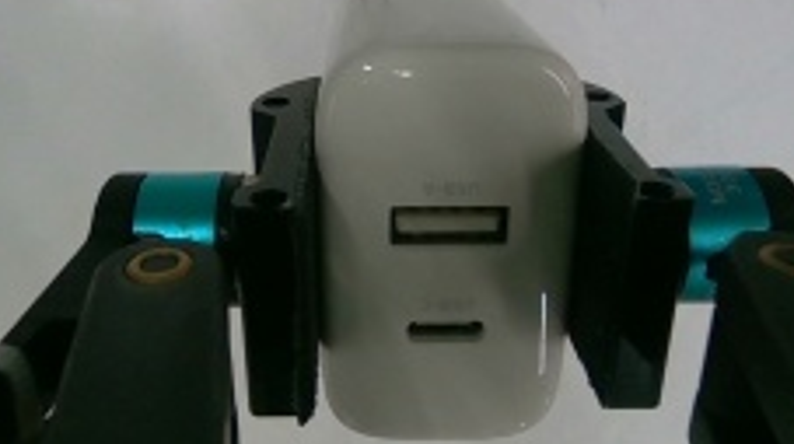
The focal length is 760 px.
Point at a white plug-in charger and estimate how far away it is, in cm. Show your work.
Pixel: (452, 117)
Edge pixels: (323, 209), (571, 209)
Apparent span = 571 - 323 = 248 px
True span: about 3.0 cm
Distance from the camera = focal length * true span / apparent span = 760 * 3.0 / 248 = 9.2 cm
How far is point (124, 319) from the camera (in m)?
0.065
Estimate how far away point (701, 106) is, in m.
0.287
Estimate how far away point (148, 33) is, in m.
0.257
